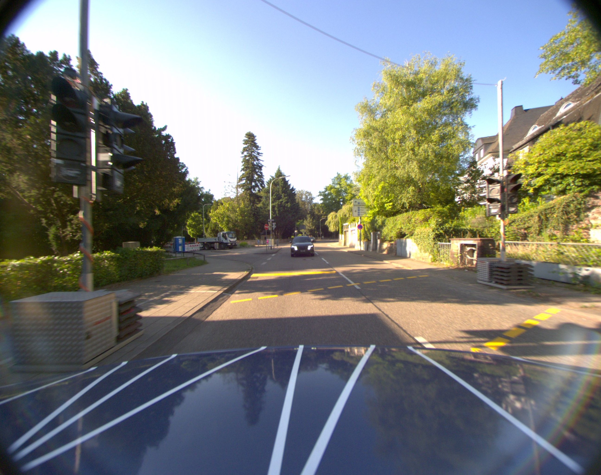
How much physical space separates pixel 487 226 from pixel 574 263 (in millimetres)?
5770

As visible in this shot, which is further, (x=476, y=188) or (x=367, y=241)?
(x=367, y=241)

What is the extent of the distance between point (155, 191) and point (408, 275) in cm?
1056

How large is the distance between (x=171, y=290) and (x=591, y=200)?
18.2 meters

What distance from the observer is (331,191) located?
57.1 meters

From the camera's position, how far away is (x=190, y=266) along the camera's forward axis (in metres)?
11.9

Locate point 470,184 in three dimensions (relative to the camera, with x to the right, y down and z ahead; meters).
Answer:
(11.58, -3.82, 14.49)

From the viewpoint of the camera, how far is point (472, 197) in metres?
15.5

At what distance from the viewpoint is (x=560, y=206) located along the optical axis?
1016 cm

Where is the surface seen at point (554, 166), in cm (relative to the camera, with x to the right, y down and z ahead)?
(1202, -347, 1003)

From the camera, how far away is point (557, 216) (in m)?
10.2

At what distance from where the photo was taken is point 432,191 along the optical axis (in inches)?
705

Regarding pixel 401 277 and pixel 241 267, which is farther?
pixel 241 267

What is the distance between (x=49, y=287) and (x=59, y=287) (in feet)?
0.52

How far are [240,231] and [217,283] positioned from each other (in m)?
45.9

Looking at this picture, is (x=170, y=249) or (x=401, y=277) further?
(x=170, y=249)

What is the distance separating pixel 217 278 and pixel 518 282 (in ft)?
32.2

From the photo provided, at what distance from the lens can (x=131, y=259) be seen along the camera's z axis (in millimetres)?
6995

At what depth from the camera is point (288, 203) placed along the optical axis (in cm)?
5084

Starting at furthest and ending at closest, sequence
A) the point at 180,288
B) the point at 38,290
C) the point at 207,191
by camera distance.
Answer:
1. the point at 207,191
2. the point at 180,288
3. the point at 38,290

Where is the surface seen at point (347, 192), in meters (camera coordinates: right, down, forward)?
(12.43, -12.87, 57.08)

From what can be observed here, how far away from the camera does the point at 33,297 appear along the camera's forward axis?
4440 millimetres

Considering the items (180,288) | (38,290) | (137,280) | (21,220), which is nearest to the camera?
(38,290)
